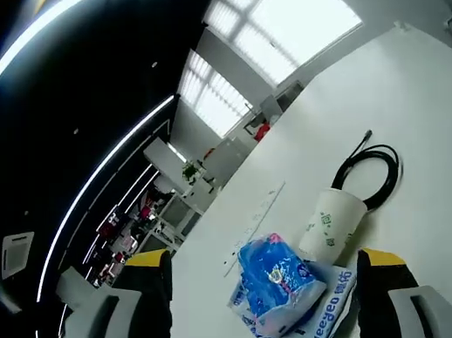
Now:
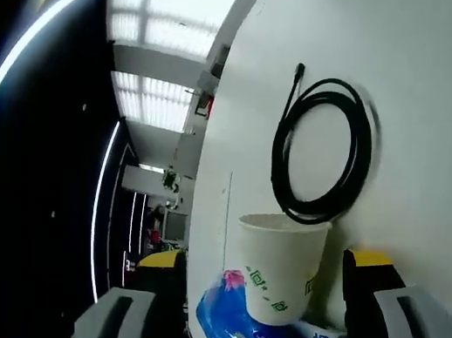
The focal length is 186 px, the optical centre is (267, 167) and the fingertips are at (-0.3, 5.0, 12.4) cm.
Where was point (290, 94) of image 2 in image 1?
[358, 145]
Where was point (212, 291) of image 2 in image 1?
[257, 242]
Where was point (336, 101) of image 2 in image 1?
[386, 158]
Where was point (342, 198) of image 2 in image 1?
[374, 202]
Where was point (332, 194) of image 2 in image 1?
[370, 199]
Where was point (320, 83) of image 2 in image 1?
[380, 145]
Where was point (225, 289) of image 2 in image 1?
[269, 243]
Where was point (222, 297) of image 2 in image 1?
[265, 248]
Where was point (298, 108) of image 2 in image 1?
[362, 155]
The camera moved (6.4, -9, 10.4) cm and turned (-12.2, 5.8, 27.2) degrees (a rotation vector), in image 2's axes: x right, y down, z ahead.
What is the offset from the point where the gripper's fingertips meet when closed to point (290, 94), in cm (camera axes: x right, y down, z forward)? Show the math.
Match in image 1: (358, 145)
Lens distortion: too large to triangulate
Estimated depth ≈ 23.0 cm
Right of the camera ≈ 2.9 cm
Down from the camera ≈ -9.6 cm
Offset = (right, down, depth) - fingertips = (2.9, -9.6, 23.0) - (-0.3, 5.0, 12.4) = (3.2, -14.6, 10.6) cm
Between the fingers? no
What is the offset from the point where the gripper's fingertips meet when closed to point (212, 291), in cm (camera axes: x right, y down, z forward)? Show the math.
Match in image 1: (257, 242)
Lens distortion: too large to triangulate
Estimated depth ≈ 17.8 cm
Right of the camera ≈ -6.6 cm
Down from the camera ≈ 14.8 cm
Offset = (right, down, depth) - fingertips = (-6.6, 14.8, 17.8) - (-0.3, 5.0, 12.4) = (-6.3, 9.8, 5.4) cm
Between the fingers? no
